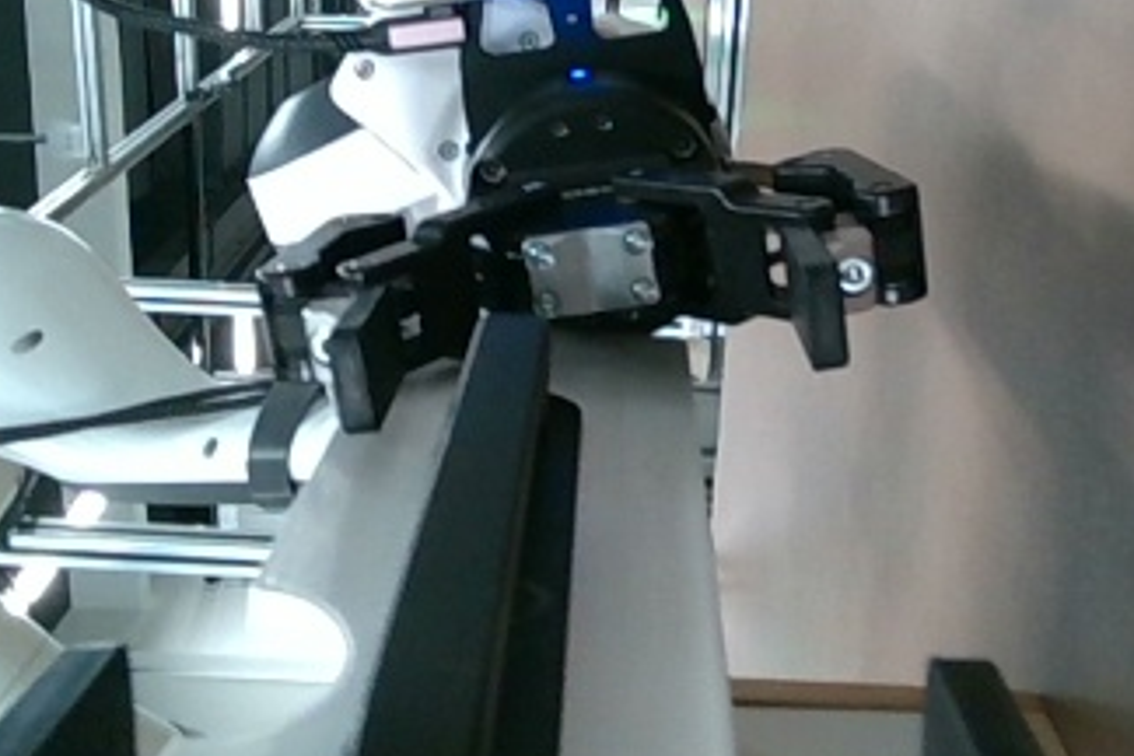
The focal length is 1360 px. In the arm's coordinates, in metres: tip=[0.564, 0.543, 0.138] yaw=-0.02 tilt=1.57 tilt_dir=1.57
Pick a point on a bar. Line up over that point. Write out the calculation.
Bar: pixel (460, 712)
Where the gripper would land: (539, 684)
Gap right in the picture: about -0.001 m
Gap up in the picture: about -0.007 m
Picture right, in the arm's axes = (cos(yaw), sin(yaw)) = (cos(-0.02), sin(-0.02)) = (1.000, -0.020)
Picture up, in the arm's axes = (-sin(yaw), cos(yaw)) = (0.020, 1.000)
Move = gap right * picture right + gap up * picture up = -0.001 * (1.000, -0.020) + (-0.007) * (0.020, 1.000) = (-0.001, -0.007) m
Target = tip + move = (0.564, 0.543) + (-0.001, -0.007) = (0.563, 0.536) m
Length of the move = sqrt((-0.001)^2 + (-0.007)^2) = 0.007 m
Already lined up (within 0.02 m)? 0.007 < 0.02, so yes
